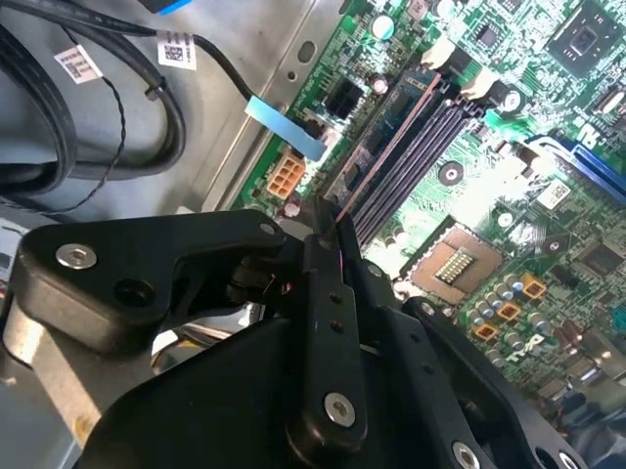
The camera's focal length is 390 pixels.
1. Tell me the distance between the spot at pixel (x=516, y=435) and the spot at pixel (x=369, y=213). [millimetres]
118
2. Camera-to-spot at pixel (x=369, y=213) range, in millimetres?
185
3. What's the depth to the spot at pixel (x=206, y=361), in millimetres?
69
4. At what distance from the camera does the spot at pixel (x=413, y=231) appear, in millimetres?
197
